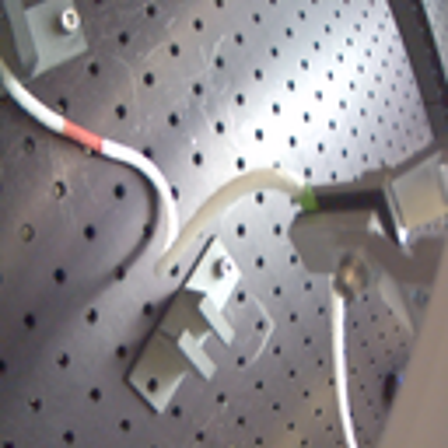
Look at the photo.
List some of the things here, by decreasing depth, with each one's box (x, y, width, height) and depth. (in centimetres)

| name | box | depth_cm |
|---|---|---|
| gray metal bracket | [130, 238, 112, 175] | 21.4 |
| white cable | [102, 140, 76, 112] | 19.4 |
| gray metal bracket | [0, 0, 88, 80] | 16.9 |
| white cable | [0, 60, 63, 73] | 15.9 |

